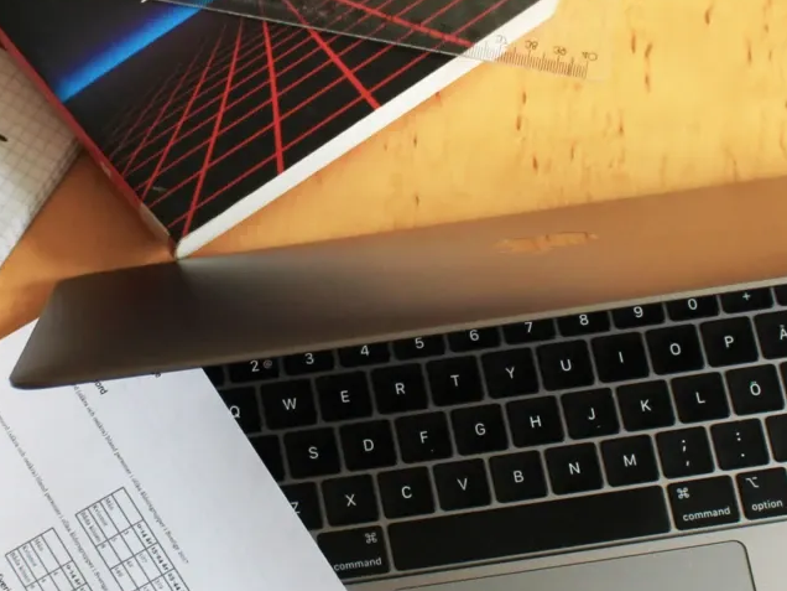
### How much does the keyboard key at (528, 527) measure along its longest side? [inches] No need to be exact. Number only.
4

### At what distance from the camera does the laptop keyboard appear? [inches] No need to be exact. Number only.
24

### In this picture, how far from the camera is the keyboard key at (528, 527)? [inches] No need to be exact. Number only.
23

